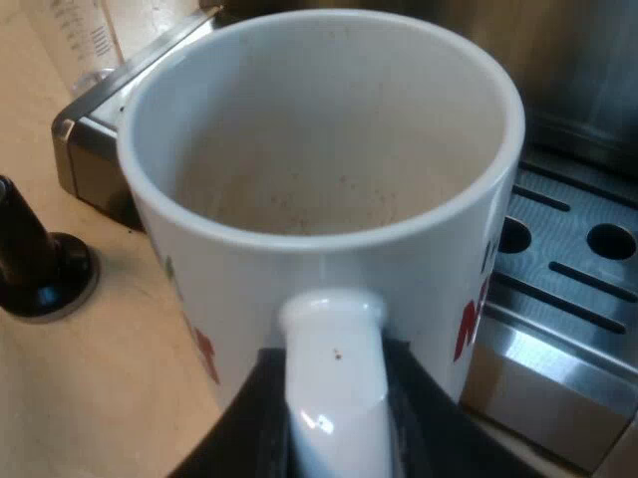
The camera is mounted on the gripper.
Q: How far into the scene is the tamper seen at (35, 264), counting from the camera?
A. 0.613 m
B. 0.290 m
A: B.
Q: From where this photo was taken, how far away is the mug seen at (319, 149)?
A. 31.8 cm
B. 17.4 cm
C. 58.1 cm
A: B.
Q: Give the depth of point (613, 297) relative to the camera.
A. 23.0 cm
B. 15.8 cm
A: A.
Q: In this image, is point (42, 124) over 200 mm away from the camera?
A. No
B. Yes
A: B.
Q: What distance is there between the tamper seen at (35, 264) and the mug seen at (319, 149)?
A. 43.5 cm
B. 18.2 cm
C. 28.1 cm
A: B.
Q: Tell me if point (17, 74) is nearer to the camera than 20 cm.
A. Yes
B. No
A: B.
